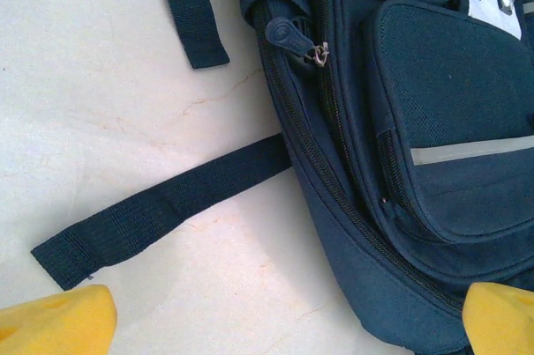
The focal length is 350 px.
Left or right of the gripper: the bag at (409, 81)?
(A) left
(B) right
B
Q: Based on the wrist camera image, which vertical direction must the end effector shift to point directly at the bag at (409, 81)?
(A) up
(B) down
A
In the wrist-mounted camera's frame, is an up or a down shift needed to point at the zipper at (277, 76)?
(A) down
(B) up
B
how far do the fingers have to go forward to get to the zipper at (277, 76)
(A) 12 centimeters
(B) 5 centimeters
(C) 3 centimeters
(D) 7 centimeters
A
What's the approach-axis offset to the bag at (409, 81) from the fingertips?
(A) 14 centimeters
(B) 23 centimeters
A
